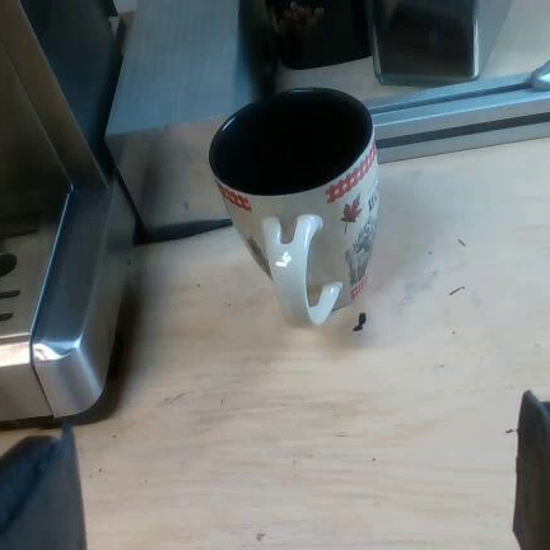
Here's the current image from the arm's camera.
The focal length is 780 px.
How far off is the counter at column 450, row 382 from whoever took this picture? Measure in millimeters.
402 mm.

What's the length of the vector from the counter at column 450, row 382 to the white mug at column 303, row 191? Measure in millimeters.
126 mm.

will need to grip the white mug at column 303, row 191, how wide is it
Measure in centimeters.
7.8 cm.

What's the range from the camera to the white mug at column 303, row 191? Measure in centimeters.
36.1 cm.

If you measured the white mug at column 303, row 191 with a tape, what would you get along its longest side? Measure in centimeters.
12.1 cm.

